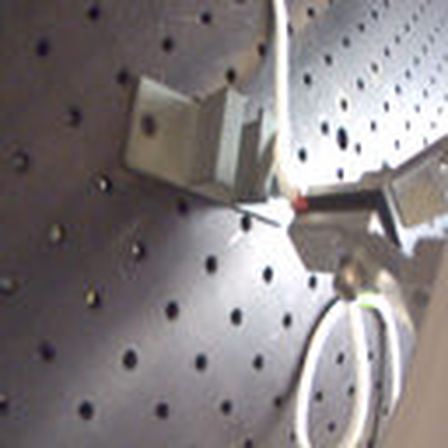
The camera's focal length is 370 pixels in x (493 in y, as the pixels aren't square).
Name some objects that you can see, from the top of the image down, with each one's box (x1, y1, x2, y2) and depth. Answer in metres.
gray metal bracket: [126, 77, 276, 206], 0.148 m
white cable: [357, 294, 402, 413], 0.242 m

